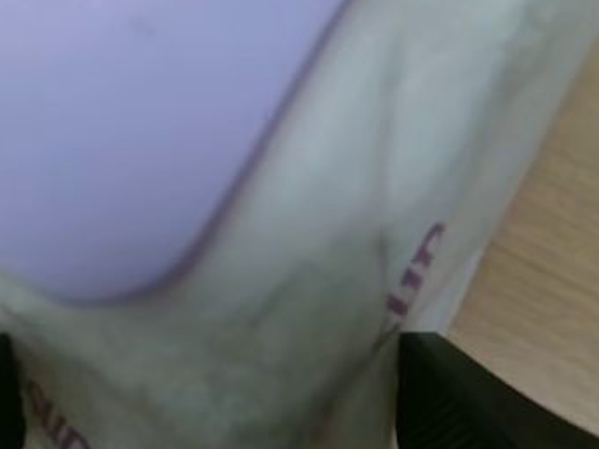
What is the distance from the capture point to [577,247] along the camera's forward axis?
126mm

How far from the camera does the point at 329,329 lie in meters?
0.108

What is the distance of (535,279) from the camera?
0.410 ft

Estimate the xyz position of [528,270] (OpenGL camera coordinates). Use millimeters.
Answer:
(42, -9, -126)

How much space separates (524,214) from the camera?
128mm

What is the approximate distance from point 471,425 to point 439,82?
0.055m

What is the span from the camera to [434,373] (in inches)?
3.87

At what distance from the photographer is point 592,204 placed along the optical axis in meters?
0.128

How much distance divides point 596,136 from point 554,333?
0.129 ft

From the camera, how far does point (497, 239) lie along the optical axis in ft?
0.419

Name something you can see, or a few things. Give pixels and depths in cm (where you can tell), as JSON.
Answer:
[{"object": "creased pack", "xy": [476, 73], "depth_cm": 11.4}, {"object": "lid", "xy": [77, 25]}]

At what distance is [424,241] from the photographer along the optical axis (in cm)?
11.3

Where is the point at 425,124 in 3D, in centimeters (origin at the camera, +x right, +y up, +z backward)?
(2.0, 1.6, -11.0)
